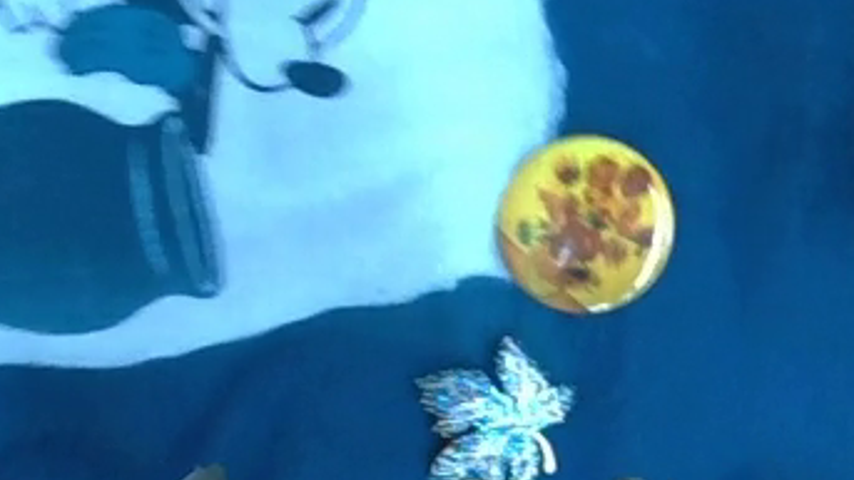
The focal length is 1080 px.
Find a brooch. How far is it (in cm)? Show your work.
Pixel: (499, 411)
Endpoints: (440, 452), (569, 388)
Size in the image = √((569 − 440)² + (452 − 388)²) = 144 px
Physical size ≈ 3.8 cm
Depth = focal length × physical size / size in the image = 1080 × 3.8 / 144 = 28.5 cm
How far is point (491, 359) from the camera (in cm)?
27.9
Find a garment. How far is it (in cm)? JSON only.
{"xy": [46, 249], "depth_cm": 23.7}
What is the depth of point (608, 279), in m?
0.27
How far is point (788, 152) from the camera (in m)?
0.30
